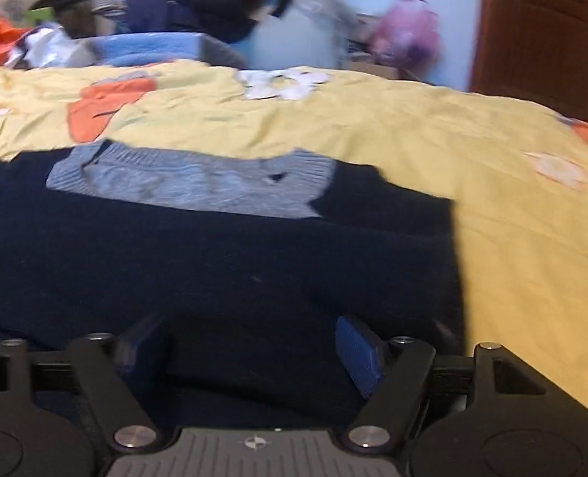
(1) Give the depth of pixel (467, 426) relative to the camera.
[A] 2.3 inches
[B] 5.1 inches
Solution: [A]
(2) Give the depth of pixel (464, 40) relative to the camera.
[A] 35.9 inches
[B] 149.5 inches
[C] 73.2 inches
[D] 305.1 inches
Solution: [C]
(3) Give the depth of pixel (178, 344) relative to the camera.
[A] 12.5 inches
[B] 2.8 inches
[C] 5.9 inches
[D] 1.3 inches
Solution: [C]
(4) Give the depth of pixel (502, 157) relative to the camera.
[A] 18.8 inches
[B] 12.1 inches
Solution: [B]
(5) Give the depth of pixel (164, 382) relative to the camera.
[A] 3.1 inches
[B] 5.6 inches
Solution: [B]
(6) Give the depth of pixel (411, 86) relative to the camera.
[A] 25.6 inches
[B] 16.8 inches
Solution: [B]
